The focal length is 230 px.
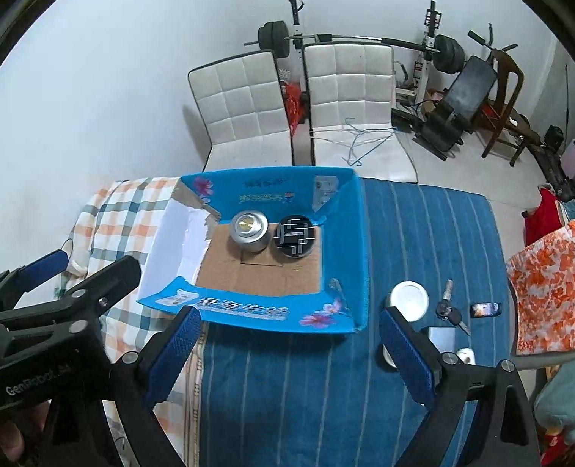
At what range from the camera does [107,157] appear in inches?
25.44

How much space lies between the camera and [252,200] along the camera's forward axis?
440 millimetres

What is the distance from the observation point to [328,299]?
345 millimetres

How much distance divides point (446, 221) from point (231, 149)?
0.988 metres

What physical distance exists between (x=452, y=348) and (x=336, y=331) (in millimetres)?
233

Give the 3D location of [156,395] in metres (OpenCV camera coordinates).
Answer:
(-0.049, 0.060, 0.061)

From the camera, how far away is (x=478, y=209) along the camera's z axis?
16.27 inches

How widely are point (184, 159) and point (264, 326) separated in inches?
44.94

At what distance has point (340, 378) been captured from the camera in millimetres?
320

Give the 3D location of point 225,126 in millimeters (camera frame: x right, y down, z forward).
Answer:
(-306, -531, 1044)

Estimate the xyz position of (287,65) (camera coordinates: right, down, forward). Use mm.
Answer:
(0, -1390, 1556)

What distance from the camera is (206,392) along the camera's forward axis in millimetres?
333

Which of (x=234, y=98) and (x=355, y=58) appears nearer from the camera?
(x=355, y=58)

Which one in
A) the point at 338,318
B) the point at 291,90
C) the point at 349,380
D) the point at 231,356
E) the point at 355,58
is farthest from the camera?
the point at 291,90

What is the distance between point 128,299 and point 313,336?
427 mm

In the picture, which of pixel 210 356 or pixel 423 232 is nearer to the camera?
pixel 210 356

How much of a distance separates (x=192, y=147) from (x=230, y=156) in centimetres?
32.1

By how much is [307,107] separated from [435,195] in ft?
2.524

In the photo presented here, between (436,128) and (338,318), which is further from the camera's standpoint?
(436,128)

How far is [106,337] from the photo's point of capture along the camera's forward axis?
39.7 cm

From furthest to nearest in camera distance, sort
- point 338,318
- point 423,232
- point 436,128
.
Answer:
1. point 436,128
2. point 423,232
3. point 338,318

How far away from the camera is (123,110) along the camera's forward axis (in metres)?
0.658

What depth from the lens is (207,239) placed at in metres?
0.465
